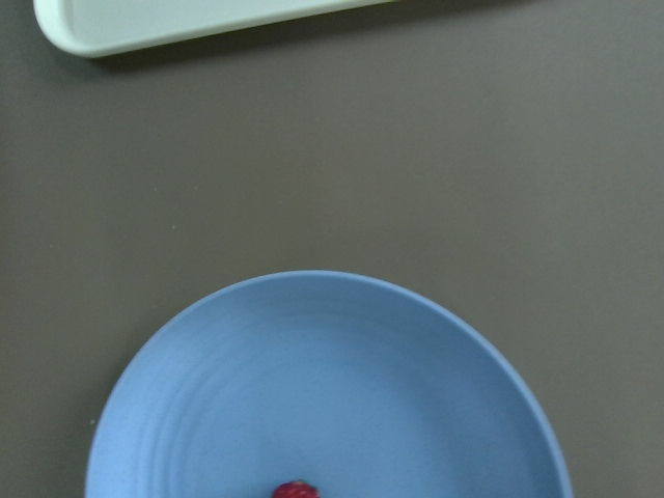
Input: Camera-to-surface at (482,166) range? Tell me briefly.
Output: Depth: 234 millimetres.
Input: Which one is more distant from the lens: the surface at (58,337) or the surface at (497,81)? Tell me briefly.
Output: the surface at (58,337)
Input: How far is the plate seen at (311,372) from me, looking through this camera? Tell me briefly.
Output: 242 millimetres, roughly.
